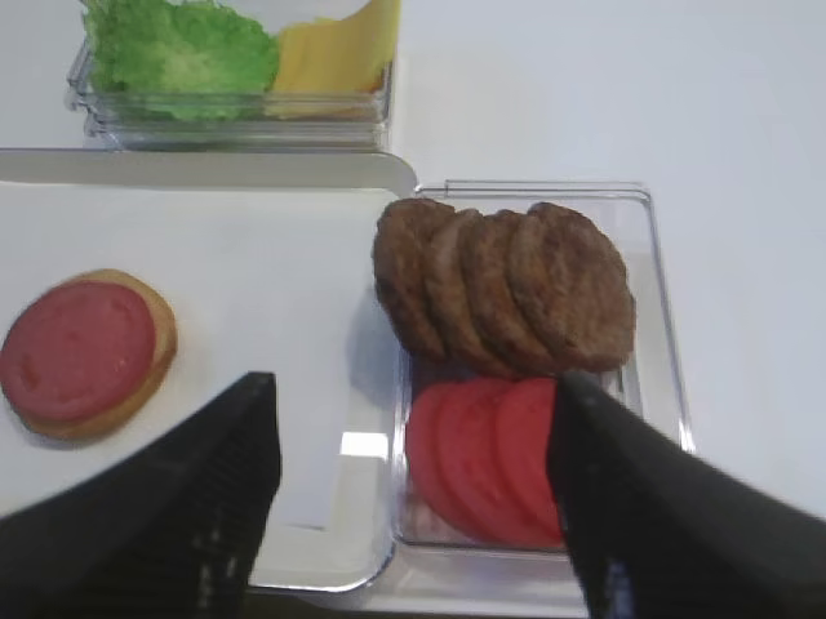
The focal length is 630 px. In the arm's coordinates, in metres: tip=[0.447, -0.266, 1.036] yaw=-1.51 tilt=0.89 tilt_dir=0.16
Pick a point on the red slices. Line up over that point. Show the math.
Red slices: pixel (483, 453)
Spot straight below the gripper: (461, 541)
Offset right in the image ~ 0.011 m
Offset up in the image ~ 0.037 m
Image right, in the arm's axes = (cos(yaw), sin(yaw)) = (cos(-1.51), sin(-1.51)) = (0.061, -0.998)
Image up, in the arm's axes = (-sin(yaw), cos(yaw)) = (0.998, 0.061)
Move = offset right * image right + offset up * image up = 0.011 * (0.061, -0.998) + 0.037 * (0.998, 0.061) = (0.038, -0.009) m
New position = tip + move = (0.447, -0.266) + (0.038, -0.009) = (0.485, -0.275) m
Length of the move = sqrt(0.038**2 + (-0.009)**2) = 0.039 m
Lined up to begin with (within 0.02 m)? 0.039 >= 0.02, so no
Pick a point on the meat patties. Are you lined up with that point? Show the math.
Meat patties: pixel (515, 286)
Spot straight below the gripper: (461, 541)
Offset right in the image ~ 0.031 m
Offset up in the image ~ 0.115 m
Image right, in the arm's axes = (cos(yaw), sin(yaw)) = (cos(-1.51), sin(-1.51)) = (0.061, -0.998)
Image up, in the arm's axes = (-sin(yaw), cos(yaw)) = (0.998, 0.061)
Move = offset right * image right + offset up * image up = 0.031 * (0.061, -0.998) + 0.115 * (0.998, 0.061) = (0.117, -0.024) m
New position = tip + move = (0.447, -0.266) + (0.117, -0.024) = (0.564, -0.290) m
Length of the move = sqrt(0.117**2 + (-0.024)**2) = 0.119 m
Lined up (within 0.02 m)? 0.119 >= 0.02, so no
